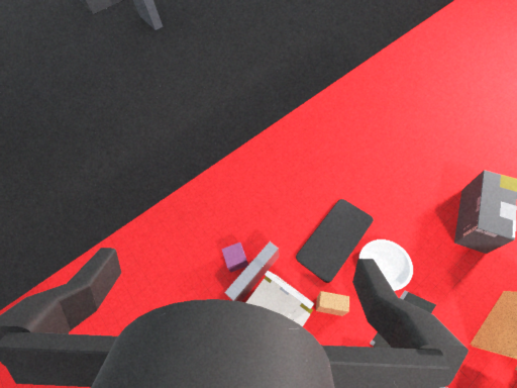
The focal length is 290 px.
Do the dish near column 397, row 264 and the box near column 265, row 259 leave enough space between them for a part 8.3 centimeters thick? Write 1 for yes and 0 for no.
1
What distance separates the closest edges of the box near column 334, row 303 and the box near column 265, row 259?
9.3 centimeters.
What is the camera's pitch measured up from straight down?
29 degrees.
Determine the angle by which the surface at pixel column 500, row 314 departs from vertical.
19 degrees.
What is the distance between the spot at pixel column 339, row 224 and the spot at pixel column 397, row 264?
11.8 centimeters.
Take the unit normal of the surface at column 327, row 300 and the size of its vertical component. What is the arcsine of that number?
90 degrees.
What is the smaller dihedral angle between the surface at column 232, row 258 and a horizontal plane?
1 degree.
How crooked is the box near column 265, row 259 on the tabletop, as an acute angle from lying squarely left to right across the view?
49 degrees.
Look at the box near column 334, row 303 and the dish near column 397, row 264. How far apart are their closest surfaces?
5.3 centimeters.
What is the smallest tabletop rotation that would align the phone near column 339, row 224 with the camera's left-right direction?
50 degrees.
